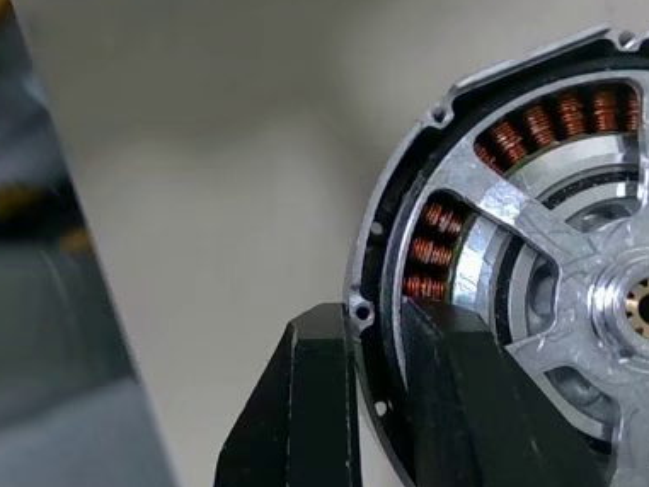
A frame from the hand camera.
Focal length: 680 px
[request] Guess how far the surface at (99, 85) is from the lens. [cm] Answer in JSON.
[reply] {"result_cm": 15.6}
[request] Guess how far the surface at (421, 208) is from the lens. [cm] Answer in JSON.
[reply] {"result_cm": 10.3}
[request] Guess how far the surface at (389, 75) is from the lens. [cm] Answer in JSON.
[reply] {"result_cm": 15.1}
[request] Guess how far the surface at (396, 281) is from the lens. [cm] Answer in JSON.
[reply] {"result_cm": 10.2}
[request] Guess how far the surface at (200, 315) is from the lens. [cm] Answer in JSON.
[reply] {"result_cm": 14.9}
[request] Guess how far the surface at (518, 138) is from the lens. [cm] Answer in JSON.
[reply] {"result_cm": 10.7}
